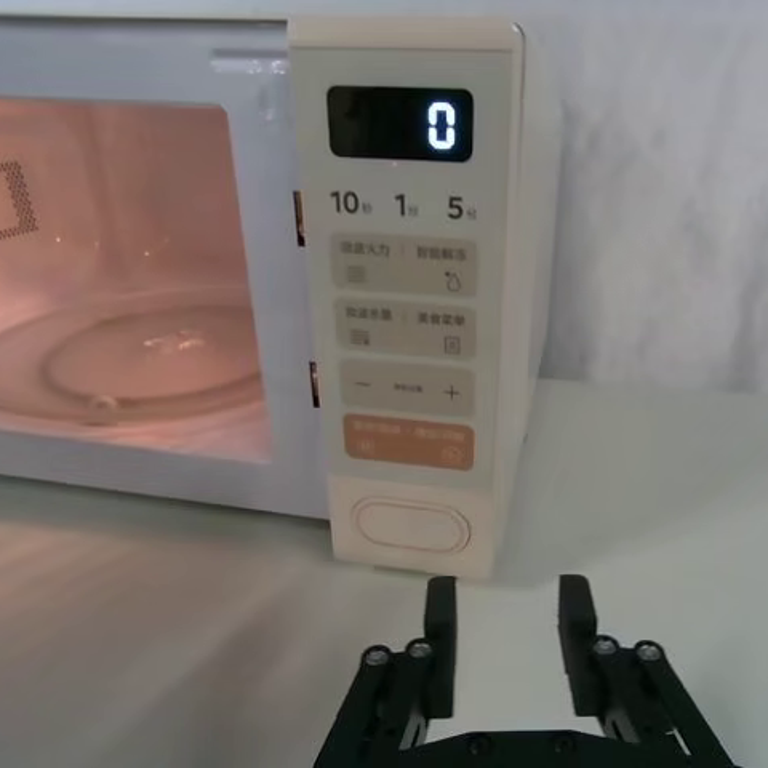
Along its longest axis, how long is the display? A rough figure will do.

5 centimetres

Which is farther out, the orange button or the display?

the orange button

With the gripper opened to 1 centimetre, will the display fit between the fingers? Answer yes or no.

no

